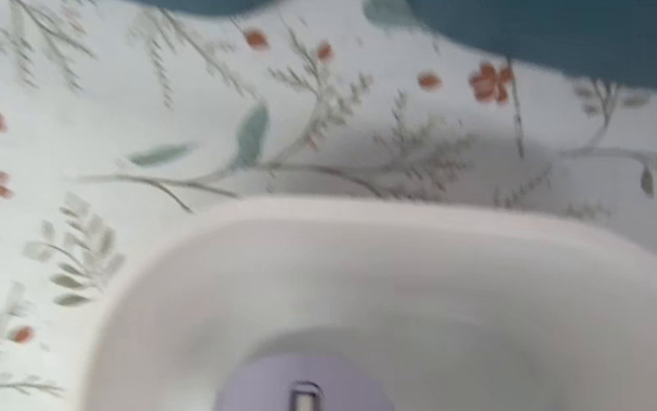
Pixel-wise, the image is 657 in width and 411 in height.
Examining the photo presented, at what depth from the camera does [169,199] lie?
210 millimetres

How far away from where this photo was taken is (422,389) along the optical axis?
19.6 centimetres

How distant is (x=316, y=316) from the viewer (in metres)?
0.200

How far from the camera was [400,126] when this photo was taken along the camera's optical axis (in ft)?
0.737

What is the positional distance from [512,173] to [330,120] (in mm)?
71

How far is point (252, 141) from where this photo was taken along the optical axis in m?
0.219

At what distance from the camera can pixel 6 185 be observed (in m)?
0.207

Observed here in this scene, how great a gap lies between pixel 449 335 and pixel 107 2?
0.610 feet

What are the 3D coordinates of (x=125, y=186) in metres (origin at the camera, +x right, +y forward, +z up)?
(-0.080, 0.211, 0.007)

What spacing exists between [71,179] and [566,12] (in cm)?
18.2

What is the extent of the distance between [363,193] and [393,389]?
0.226ft

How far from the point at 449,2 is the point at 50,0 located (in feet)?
0.531

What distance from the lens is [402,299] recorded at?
20.2cm

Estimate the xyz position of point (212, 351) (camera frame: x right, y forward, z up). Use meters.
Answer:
(-0.043, 0.195, -0.050)

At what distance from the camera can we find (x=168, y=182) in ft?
0.696

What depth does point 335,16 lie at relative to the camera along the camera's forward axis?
0.773 ft

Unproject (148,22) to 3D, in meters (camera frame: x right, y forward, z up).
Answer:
(-0.076, 0.230, 0.070)
